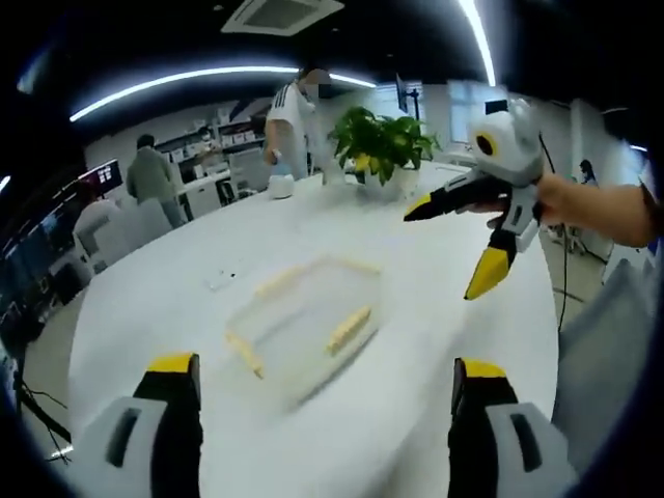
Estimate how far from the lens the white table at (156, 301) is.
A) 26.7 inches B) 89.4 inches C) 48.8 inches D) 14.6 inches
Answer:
D
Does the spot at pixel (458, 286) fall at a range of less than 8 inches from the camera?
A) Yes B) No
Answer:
B
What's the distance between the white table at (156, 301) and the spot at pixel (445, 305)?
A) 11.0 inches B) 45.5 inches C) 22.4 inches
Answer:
C
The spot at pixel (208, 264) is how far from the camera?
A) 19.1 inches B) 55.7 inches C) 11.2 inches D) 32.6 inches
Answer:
A
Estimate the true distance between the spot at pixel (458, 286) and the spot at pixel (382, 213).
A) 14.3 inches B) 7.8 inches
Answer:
A
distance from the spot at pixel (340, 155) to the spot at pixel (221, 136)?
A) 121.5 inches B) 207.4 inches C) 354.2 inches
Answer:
B
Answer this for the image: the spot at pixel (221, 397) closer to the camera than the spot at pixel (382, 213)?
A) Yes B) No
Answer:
A
